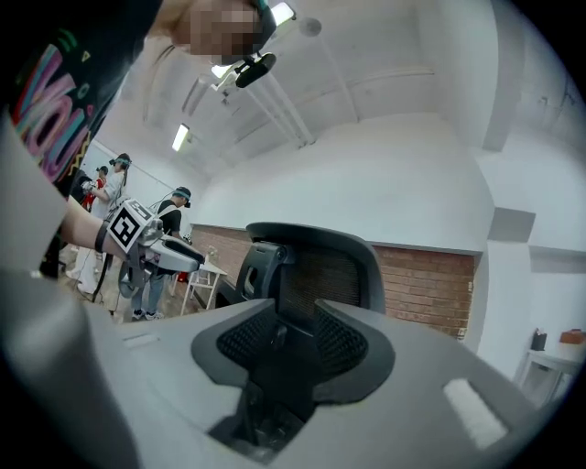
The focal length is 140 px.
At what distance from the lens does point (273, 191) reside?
182.0 cm

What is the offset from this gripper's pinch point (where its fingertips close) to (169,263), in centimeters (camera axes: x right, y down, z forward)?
(-21.8, 0.5, 9.1)

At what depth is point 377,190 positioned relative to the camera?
102.7 cm

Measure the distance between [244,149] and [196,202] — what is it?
2.643m

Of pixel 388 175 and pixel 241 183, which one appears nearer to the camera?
pixel 388 175

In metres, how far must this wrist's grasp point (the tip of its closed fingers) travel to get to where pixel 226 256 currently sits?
2.263

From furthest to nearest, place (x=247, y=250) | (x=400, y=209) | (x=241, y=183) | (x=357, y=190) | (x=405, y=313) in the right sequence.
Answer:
1. (x=241, y=183)
2. (x=247, y=250)
3. (x=357, y=190)
4. (x=400, y=209)
5. (x=405, y=313)

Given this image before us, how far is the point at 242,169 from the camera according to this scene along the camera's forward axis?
9.200 feet

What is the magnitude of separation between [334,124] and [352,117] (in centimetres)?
26.3

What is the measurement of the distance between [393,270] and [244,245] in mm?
1747

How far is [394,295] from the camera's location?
0.782 meters

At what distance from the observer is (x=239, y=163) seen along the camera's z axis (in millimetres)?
3002

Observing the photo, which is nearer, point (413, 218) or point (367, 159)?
point (413, 218)

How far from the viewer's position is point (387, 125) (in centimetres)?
115.5

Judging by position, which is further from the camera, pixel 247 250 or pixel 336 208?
pixel 247 250

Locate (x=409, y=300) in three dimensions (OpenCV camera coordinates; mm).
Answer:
(774, 468, 713)

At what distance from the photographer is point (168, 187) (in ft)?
10.154

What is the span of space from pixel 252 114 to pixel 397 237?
2.473 metres

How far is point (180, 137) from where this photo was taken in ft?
6.793

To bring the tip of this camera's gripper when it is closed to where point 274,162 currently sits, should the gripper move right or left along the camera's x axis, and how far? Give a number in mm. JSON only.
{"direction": "left", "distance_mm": 323}

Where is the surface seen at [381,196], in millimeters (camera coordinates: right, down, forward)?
(699, -280, 993)

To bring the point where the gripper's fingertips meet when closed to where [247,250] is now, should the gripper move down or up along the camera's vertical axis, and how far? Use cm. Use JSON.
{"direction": "down", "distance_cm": 20.9}

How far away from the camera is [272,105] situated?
50.88 inches

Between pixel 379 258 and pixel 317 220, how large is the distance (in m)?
0.626

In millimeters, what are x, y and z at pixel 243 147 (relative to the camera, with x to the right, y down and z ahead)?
(-1047, -1718, 2477)

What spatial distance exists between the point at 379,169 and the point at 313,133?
1.298 metres

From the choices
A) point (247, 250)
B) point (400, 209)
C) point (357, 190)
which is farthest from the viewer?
point (247, 250)
